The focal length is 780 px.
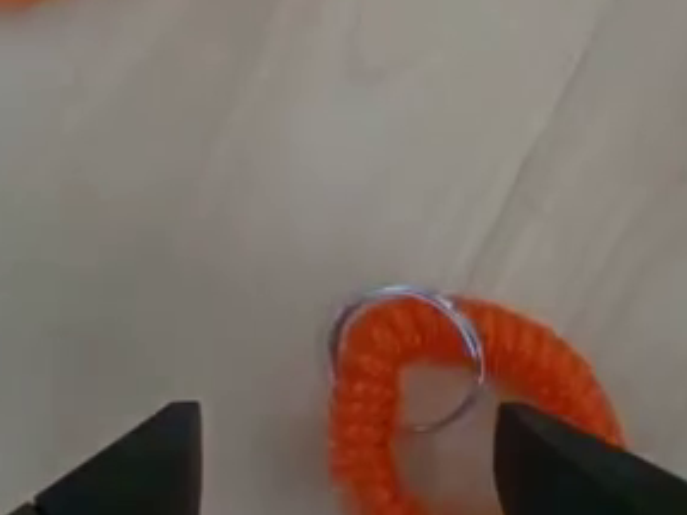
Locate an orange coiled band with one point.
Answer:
[446,453]

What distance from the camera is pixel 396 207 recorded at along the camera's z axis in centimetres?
12.5

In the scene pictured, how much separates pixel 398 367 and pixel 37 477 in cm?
5.9

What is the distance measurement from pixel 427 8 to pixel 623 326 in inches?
2.36

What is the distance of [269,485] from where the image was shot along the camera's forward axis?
12.1 centimetres

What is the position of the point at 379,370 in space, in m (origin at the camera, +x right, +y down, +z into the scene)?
(0.005, 0.017, 0.118)

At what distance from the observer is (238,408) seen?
0.397 ft

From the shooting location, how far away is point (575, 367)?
0.123 m

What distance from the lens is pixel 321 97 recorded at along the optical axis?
125mm

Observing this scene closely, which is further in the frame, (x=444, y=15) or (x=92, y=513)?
(x=444, y=15)

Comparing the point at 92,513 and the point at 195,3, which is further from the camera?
the point at 195,3

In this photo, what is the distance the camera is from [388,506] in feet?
0.383

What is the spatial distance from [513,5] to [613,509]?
83 millimetres

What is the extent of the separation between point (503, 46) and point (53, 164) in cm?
7.4

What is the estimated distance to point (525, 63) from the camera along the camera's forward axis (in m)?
0.129

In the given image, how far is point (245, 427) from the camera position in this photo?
0.121 metres

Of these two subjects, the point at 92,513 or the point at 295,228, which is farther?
the point at 295,228

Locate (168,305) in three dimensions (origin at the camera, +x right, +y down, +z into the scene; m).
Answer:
(-0.028, 0.008, 0.121)
